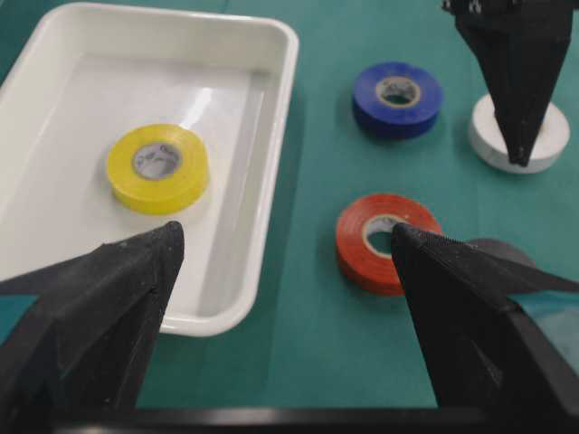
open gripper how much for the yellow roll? 7.3 centimeters.
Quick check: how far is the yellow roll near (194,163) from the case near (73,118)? 13.2 centimeters.
